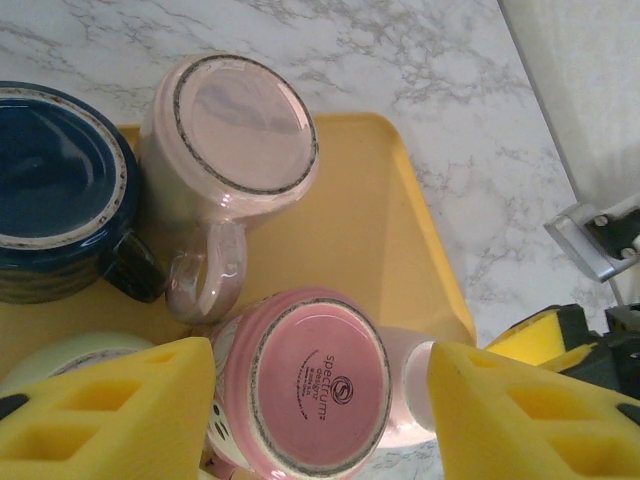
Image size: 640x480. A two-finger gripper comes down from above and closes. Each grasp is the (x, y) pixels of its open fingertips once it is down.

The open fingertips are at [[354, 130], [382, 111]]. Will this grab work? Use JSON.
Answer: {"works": false, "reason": "slips"}

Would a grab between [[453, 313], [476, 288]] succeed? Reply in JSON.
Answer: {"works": false, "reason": "off_balance"}

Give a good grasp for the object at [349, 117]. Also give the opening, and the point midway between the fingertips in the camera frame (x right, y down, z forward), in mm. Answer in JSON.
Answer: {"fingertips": [[400, 210], [427, 194]], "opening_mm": 52, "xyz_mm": [101, -38, 412]}

